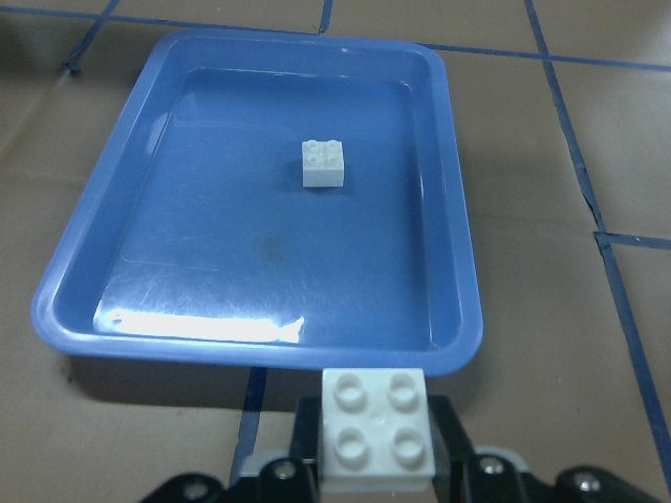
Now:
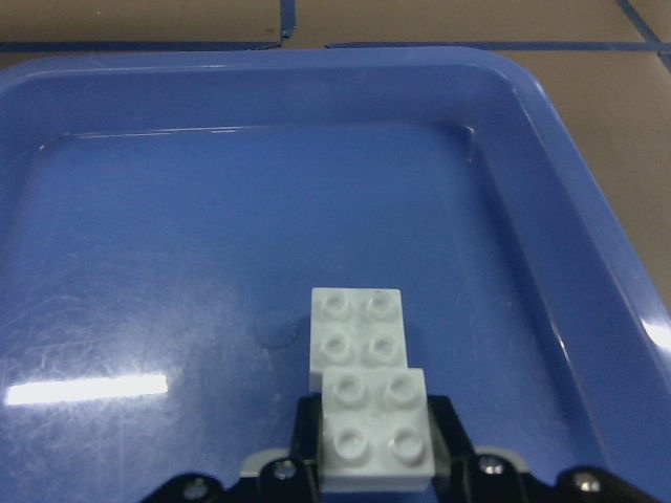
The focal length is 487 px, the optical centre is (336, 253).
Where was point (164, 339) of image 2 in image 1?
[238, 153]
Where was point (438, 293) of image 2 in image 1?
[368, 154]
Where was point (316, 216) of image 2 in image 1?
[316, 116]
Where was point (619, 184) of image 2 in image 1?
[483, 123]
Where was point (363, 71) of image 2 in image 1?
[352, 49]
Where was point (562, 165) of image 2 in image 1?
[437, 100]
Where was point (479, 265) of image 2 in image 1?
[392, 146]
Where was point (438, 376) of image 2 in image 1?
[357, 183]
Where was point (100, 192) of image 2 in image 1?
[214, 94]
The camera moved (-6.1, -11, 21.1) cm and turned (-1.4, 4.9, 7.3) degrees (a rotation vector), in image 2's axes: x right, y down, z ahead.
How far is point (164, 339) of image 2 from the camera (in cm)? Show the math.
Same point in image 1: (238, 153)
Lens distortion: small
Without the rotation = (238, 153) rotated by (1.4, -4.9, -7.3) degrees = (180, 155)
Disparity in y = 155 - 339 = -184 px
Pixels from centre = 155 - 253 = -98 px
Depth = (focal length * move down - pixels from centre * move ahead) / disparity = (487 * (-11) - (-98) * 21.1) / (-184) = (-5357 - (-2067.8)) / (-184) = -3289.2 / (-184) = 17.9 cm
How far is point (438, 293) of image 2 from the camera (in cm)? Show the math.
Same point in image 1: (368, 154)
Lens distortion: small
Without the rotation = (368, 154) rotated by (1.4, -4.9, -7.3) degrees = (313, 141)
Disparity in y = 141 - 293 = -152 px
Pixels from centre = 141 - 253 = -112 px
Depth = (focal length * move down - pixels from centre * move ahead) / disparity = (487 * (-11) - (-112) * 21.1) / (-152) = (-5357 - (-2363.2)) / (-152) = -2993.8 / (-152) = 19.7 cm
